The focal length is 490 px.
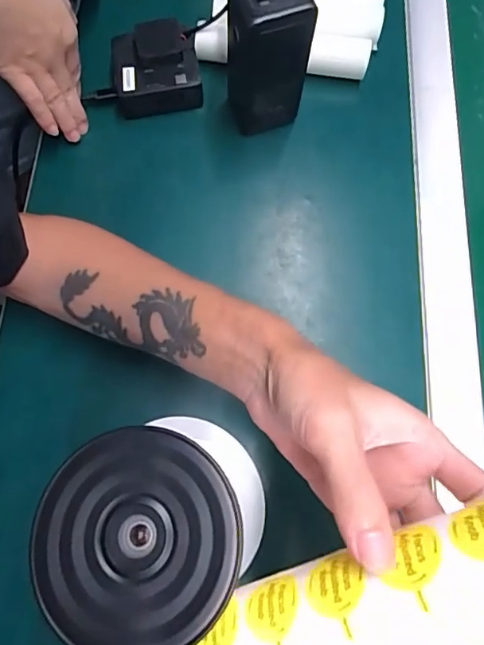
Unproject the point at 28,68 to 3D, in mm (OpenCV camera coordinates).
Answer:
(-168, -200, 361)

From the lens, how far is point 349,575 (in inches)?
8.34

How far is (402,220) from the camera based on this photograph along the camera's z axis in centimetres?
43.1

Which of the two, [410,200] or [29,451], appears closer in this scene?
[29,451]

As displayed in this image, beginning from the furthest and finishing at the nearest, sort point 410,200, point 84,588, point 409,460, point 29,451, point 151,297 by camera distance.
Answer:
1. point 410,200
2. point 29,451
3. point 151,297
4. point 409,460
5. point 84,588

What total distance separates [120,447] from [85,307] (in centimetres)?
13.9

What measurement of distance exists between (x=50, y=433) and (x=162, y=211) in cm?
21.8

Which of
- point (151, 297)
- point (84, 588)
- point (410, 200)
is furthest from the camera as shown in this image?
point (410, 200)

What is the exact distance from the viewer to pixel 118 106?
442mm

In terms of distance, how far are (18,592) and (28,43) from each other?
0.395 m

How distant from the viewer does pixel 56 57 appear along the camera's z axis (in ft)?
1.196

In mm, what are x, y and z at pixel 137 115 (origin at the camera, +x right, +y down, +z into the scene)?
(-100, -197, 449)

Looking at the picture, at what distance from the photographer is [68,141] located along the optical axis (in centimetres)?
43.2

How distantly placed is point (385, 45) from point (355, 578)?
457mm

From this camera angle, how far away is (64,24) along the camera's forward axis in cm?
35.2

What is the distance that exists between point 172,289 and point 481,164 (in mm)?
336

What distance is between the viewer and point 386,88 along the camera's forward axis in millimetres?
462

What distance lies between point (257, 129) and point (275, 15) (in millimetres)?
129

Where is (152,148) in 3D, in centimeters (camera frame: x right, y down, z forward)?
(-8.6, -16.8, 45.6)

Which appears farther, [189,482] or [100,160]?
[100,160]

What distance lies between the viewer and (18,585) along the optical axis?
0.361 m

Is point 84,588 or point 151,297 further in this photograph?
point 151,297

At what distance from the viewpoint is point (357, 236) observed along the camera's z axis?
16.99 inches
